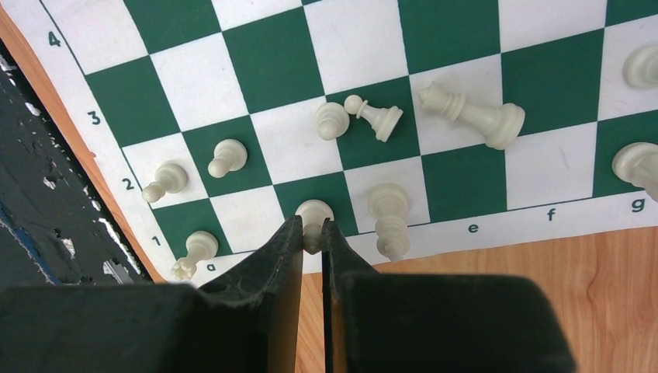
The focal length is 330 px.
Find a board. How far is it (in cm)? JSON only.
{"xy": [179, 75], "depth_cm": 15.2}
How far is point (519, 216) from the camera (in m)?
0.162
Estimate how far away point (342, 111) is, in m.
0.146
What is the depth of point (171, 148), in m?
0.169
